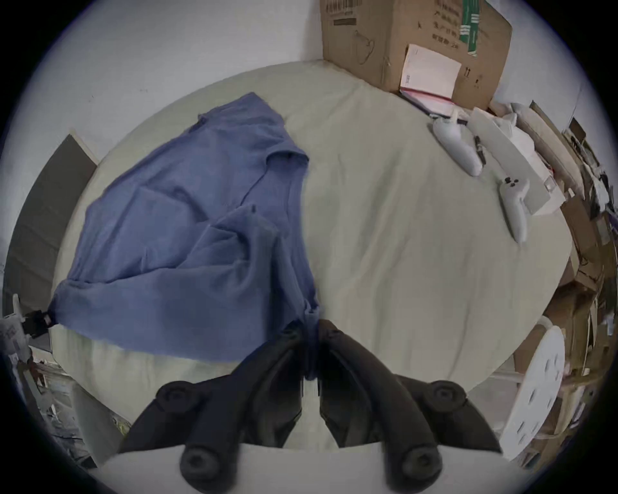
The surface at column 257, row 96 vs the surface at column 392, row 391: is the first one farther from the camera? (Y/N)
Y
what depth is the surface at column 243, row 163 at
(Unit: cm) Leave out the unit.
22.0
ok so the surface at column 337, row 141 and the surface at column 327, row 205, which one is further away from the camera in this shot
surface at column 337, row 141
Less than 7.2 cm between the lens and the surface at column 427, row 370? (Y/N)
N
